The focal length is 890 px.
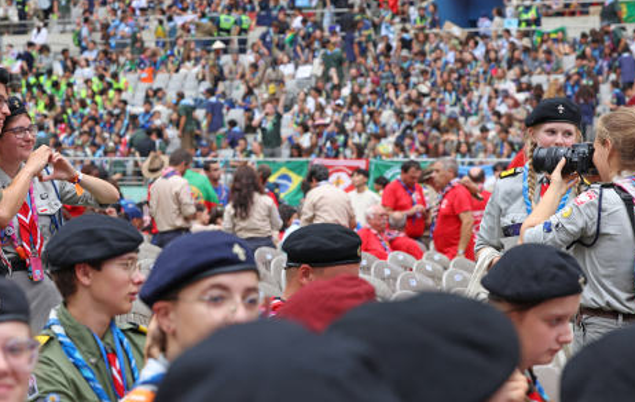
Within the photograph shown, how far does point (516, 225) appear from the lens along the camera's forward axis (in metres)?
4.11

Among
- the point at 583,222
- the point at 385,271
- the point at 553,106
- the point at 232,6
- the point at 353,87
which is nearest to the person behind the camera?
the point at 583,222

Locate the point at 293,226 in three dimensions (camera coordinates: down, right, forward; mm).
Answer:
(231, -219, 8135)

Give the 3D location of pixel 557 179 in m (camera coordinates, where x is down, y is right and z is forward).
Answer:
(-0.09, 0.97, 3.66)

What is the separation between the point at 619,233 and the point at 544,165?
1.57 ft

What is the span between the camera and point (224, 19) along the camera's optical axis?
2303cm

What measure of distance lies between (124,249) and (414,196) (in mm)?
6571

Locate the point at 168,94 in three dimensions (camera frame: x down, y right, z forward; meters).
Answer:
(-2.59, -3.63, 21.76)

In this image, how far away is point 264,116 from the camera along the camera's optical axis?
62.8 feet

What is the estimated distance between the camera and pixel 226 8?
79.6 feet

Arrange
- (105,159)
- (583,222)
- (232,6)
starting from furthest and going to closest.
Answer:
1. (232,6)
2. (105,159)
3. (583,222)

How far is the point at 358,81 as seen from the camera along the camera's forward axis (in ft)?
63.1

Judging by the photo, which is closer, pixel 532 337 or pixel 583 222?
pixel 532 337

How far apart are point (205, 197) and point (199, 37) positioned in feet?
48.1

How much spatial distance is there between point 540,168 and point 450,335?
2.60m

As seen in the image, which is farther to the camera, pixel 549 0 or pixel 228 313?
pixel 549 0

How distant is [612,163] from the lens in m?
3.56

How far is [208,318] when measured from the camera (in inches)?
86.0

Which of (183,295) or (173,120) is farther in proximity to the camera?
(173,120)

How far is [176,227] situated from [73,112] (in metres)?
14.1

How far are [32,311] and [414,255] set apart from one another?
5.24 meters

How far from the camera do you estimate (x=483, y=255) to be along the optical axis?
4.06 m

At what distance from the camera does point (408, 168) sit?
919cm
